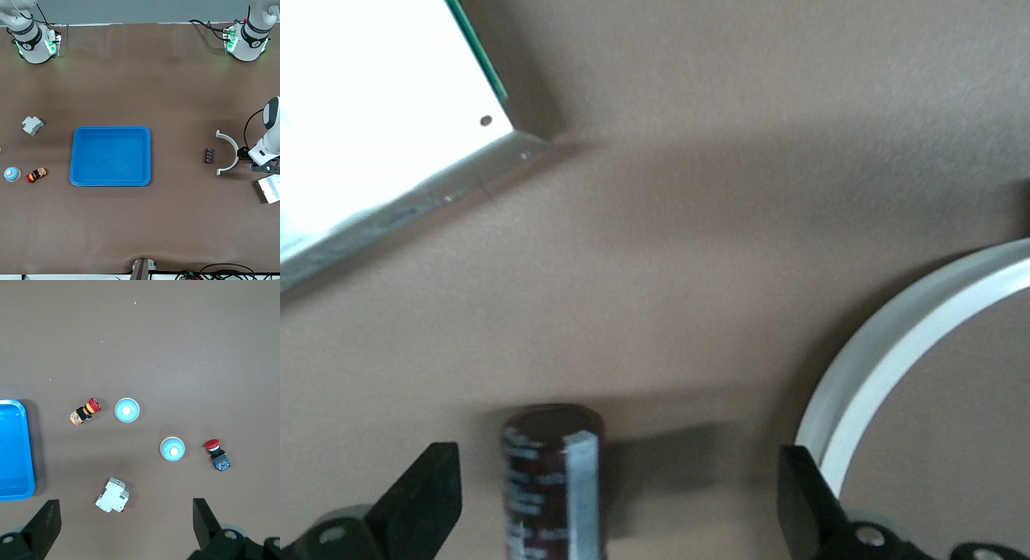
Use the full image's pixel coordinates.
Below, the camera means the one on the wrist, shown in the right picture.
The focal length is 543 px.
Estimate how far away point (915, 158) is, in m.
0.16
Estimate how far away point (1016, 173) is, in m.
0.16
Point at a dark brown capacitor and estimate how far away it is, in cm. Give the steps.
Pixel: (553, 494)
Opposite edges: (504, 502), (600, 501)
Span in the image = sqrt((600 - 504)^2 + (502 - 501)^2) = 96 px
Actual span ≈ 2.6 cm
Depth = focal length * actual span / span in the image = 543 * 2.6 / 96 = 14.7 cm
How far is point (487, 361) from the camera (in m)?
0.17
